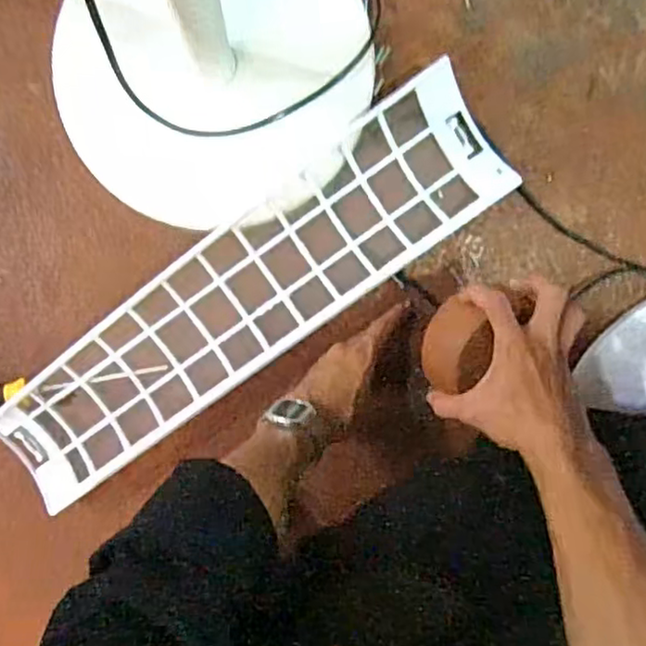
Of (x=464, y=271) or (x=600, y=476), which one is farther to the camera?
(x=464, y=271)

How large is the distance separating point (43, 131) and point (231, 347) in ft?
0.89

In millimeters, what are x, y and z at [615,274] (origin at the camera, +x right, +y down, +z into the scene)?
(282, -47, 664)

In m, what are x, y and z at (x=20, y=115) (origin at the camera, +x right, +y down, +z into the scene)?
(-0.285, -0.196, 0.605)

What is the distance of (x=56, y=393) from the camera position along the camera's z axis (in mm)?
615

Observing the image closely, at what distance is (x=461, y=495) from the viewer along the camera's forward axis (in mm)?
510

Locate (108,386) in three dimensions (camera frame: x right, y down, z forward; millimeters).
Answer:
(-208, 61, 627)

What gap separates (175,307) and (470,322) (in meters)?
0.27

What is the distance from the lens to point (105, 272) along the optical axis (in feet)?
2.06

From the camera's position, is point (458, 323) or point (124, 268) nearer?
point (458, 323)

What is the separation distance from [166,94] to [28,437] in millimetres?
346

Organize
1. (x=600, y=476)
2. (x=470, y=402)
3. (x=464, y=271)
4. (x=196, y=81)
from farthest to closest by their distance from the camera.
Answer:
1. (x=464, y=271)
2. (x=196, y=81)
3. (x=470, y=402)
4. (x=600, y=476)

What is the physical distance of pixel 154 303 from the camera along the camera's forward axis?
0.61m

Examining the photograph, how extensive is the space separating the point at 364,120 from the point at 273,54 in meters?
0.10

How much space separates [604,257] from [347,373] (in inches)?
11.29

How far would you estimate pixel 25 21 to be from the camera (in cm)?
59.5

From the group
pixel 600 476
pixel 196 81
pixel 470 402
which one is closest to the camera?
pixel 600 476

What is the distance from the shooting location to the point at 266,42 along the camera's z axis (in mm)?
593

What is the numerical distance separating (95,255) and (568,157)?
46.4 cm

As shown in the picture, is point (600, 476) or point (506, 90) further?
point (506, 90)

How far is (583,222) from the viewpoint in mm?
659

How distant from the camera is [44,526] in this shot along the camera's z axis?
2.181 feet

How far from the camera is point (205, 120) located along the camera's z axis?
594 mm
